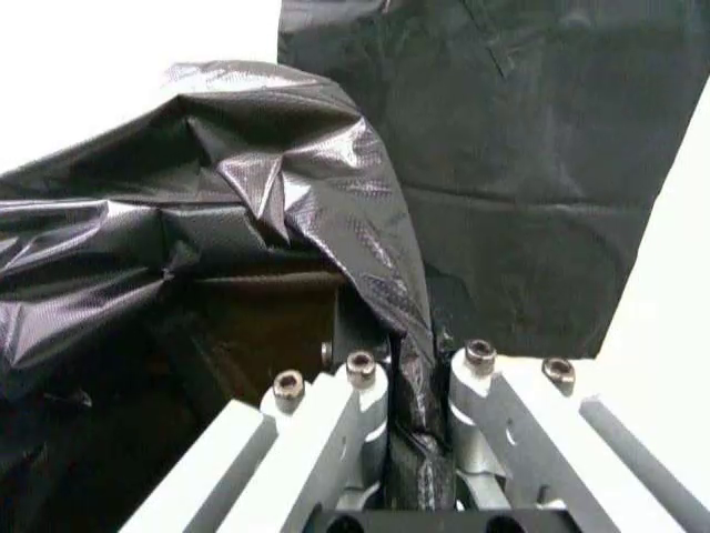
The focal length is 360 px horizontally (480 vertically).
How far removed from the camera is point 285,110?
0.387 feet

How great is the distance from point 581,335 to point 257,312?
30.6 centimetres

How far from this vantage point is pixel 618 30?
0.233 m

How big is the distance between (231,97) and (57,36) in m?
0.423

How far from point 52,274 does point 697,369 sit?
429 mm

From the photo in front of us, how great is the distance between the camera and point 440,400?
0.098m

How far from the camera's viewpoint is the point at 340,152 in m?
0.116

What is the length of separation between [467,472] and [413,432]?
0.016m

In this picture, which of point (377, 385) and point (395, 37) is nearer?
point (377, 385)

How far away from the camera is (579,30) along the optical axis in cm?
23.5

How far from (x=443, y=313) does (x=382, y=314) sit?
0.064 feet

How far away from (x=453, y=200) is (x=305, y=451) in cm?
24.6

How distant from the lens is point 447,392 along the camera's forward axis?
9.7 centimetres

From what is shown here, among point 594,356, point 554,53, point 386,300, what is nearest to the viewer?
point 386,300

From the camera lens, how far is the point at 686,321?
0.289 metres

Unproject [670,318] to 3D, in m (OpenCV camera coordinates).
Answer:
(0.265, 0.031, 0.294)

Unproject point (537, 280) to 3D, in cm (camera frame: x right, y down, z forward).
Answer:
(15.9, 0.8, 30.4)

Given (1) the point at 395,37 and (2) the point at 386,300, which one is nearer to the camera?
(2) the point at 386,300

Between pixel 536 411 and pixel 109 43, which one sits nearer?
pixel 536 411

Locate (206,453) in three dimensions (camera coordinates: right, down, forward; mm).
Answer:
(-27, 26, 68)

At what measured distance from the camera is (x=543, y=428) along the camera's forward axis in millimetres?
66

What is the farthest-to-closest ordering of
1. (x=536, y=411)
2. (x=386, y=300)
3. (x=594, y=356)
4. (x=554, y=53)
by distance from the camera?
(x=594, y=356) > (x=554, y=53) > (x=386, y=300) > (x=536, y=411)

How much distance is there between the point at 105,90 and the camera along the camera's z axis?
38.7cm
